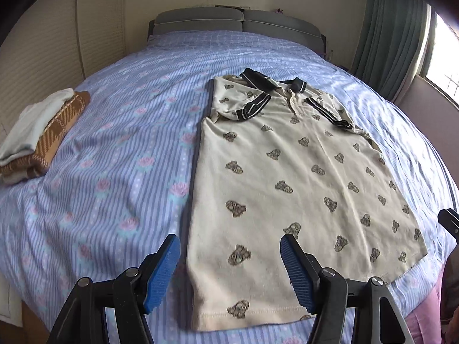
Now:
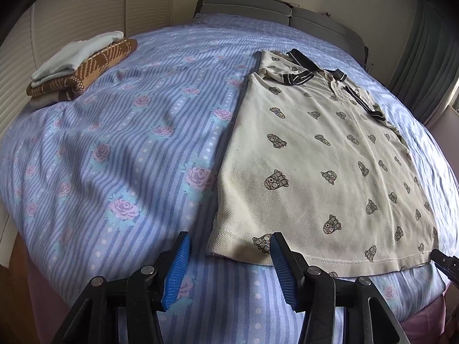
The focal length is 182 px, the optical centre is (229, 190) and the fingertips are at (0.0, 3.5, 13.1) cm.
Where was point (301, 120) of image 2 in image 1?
[260, 169]
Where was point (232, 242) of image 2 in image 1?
[210, 319]
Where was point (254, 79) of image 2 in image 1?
[207, 128]
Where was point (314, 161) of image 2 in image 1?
[276, 219]
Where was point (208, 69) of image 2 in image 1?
[159, 125]
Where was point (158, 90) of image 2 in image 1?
[115, 166]
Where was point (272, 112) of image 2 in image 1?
[229, 170]
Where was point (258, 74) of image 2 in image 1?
[210, 120]
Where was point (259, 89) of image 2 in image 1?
[212, 142]
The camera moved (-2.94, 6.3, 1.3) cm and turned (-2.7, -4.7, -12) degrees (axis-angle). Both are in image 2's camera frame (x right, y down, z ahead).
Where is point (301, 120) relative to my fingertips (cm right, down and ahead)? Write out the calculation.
In image 1: (260, 169)
Lens distortion: too large to triangulate
Depth by eye ≈ 20.6 cm
Right of the camera ≈ 9.2 cm
Down from the camera ≈ -8.9 cm
From the fingertips = (right, down, depth) - fingertips = (9.2, -8.9, 20.6) - (0.0, 3.5, 13.1) = (9.2, -12.4, 7.5) cm
Between the fingers? no
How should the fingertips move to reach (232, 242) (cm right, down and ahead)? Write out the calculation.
In image 1: (210, 319)
Lens distortion: too large to triangulate
Depth by eye ≈ 11.1 cm
Right of the camera = (x - centre x) · depth / focal length = (232 - 229) · 11.1 / 182 = 0.2 cm
Down from the camera = (y - centre y) · depth / focal length = (242 - 190) · 11.1 / 182 = 3.2 cm
From the fingertips = (right, down, depth) - fingertips = (0.2, 3.2, 11.1) - (0.0, 3.5, 13.1) = (0.2, -0.3, -2.0) cm
Between the fingers? yes
